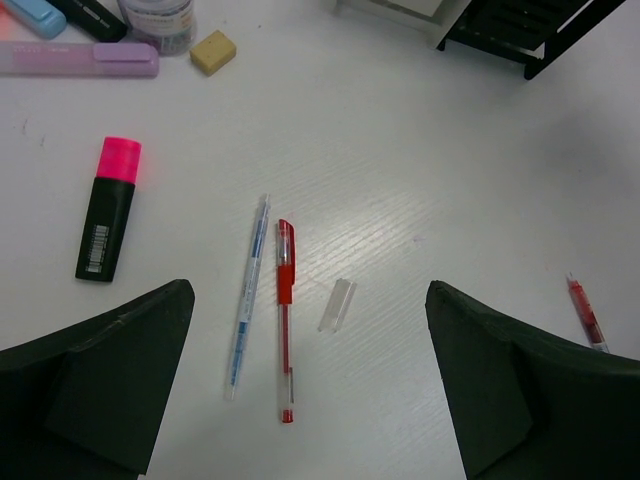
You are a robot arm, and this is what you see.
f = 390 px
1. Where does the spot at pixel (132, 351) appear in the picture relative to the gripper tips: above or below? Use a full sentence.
The spot at pixel (132, 351) appears below the gripper tips in the picture.
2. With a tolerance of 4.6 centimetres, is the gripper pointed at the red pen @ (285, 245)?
No
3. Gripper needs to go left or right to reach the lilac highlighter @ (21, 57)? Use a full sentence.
To reach the lilac highlighter @ (21, 57), the hand has to go left.
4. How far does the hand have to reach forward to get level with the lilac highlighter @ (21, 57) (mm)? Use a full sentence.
The approach depth from the fingertips to the lilac highlighter @ (21, 57) is about 207 millimetres.
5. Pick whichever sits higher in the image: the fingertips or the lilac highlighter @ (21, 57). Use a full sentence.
In the image, the lilac highlighter @ (21, 57) appears higher than the fingertips.
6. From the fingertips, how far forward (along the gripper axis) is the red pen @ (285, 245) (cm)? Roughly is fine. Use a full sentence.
Ignoring sideways offset, the red pen @ (285, 245) is ahead of the fingertips along the approach axis by 11 centimetres.
